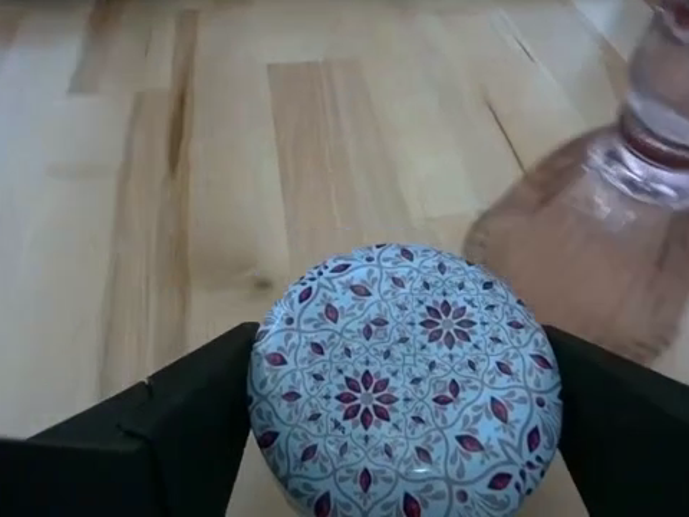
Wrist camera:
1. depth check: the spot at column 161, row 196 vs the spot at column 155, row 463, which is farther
The spot at column 161, row 196, I'd say.
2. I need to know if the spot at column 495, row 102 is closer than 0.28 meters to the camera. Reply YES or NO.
YES
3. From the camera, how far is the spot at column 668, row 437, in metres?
0.064 meters, roughly.
